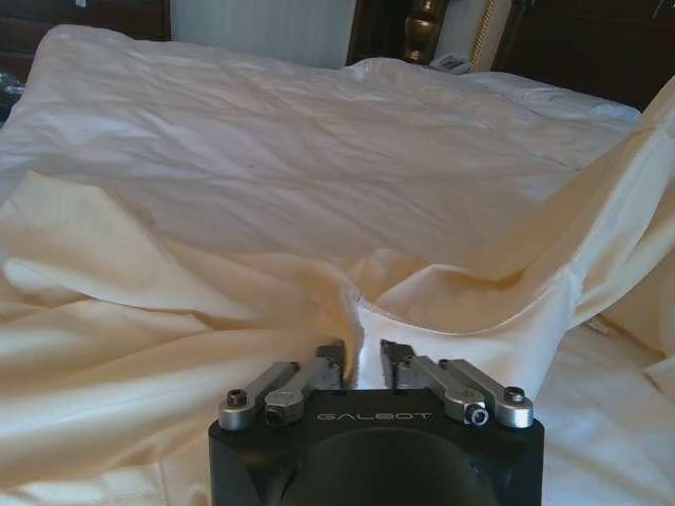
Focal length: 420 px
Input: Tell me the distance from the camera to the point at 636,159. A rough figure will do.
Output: 28 centimeters
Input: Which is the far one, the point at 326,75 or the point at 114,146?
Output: the point at 326,75
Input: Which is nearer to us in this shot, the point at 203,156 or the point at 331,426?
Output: the point at 331,426
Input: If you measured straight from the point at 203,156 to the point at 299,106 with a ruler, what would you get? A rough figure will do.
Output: 44 centimeters
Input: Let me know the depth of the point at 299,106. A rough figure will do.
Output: 96 centimeters
